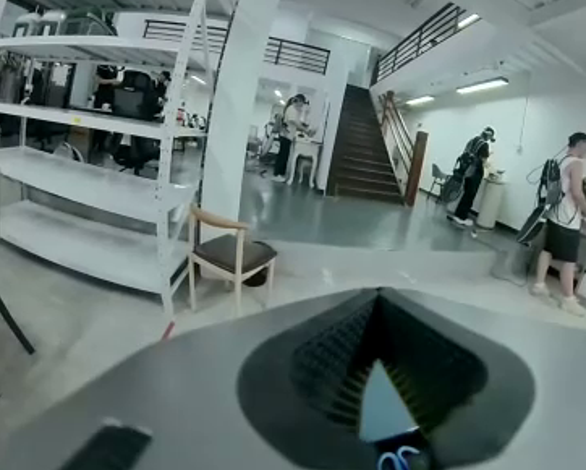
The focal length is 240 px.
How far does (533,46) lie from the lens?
1.317 meters

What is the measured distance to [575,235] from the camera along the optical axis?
1283 millimetres

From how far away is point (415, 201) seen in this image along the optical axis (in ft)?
12.466

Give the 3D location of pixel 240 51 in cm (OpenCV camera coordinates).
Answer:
(-41.5, -112.8, 132.0)

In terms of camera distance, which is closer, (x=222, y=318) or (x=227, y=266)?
(x=227, y=266)

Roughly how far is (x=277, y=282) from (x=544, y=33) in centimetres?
334.9

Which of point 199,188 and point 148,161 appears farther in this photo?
point 148,161

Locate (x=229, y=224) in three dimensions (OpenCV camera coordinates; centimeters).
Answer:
(-27.7, -4.1, 110.3)

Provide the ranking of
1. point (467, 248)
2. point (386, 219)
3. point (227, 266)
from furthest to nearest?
point (386, 219)
point (467, 248)
point (227, 266)

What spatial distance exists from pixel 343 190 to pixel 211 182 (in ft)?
7.606

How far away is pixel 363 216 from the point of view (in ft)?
8.828

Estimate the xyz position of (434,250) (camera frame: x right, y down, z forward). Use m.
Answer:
(1.250, 0.193, 1.979)

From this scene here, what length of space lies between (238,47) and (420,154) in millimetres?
3039

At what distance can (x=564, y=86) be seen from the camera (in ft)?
4.450

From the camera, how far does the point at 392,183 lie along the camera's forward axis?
145.56 inches

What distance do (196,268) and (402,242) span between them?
5.569ft

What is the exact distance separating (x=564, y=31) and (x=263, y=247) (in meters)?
3.288

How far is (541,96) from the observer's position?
172.8cm

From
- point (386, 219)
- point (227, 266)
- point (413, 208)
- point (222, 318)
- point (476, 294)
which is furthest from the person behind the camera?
point (413, 208)

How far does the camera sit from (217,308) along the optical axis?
1589 millimetres

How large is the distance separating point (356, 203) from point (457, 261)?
1.583 metres

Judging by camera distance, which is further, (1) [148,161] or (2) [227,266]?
(1) [148,161]

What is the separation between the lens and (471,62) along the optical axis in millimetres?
2105
